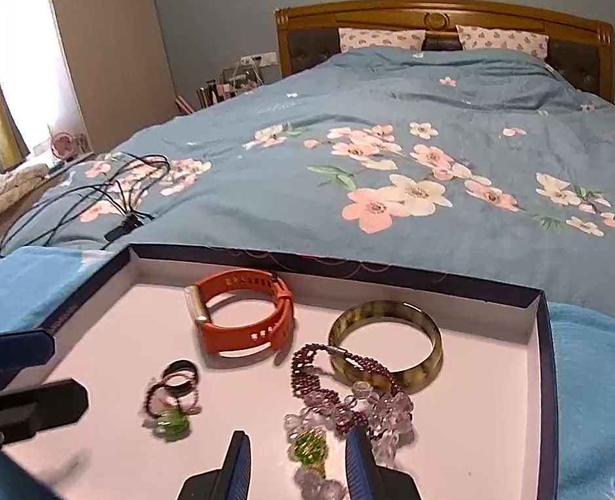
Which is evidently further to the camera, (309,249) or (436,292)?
(309,249)

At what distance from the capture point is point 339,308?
244 mm

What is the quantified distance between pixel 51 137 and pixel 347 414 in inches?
110.86

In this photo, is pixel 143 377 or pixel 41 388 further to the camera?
pixel 143 377

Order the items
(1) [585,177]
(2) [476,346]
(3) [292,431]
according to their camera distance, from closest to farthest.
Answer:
1. (3) [292,431]
2. (2) [476,346]
3. (1) [585,177]

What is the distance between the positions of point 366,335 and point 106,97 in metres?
2.611

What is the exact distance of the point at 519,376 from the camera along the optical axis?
0.184 meters

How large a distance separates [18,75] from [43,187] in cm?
83.4

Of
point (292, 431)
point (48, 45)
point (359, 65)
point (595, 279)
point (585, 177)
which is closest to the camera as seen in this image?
point (292, 431)

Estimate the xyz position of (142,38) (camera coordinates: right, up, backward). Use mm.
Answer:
(-1090, 1533, -2368)

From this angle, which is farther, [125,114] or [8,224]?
[125,114]

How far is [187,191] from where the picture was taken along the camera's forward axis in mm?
639

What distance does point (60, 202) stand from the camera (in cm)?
83.5

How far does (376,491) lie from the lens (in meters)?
0.080

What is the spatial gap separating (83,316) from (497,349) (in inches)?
10.86

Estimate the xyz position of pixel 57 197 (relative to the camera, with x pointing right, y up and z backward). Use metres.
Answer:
(-0.610, 0.163, -0.865)

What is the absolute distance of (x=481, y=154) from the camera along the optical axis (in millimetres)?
736

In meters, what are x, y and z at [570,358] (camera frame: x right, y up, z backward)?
(0.146, -0.051, -0.183)

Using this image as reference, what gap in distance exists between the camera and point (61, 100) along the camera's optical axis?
2.083 metres

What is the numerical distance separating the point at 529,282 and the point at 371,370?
0.260 m

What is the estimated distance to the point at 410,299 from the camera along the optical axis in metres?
0.227

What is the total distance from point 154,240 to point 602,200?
73.6cm

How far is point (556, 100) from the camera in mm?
1283
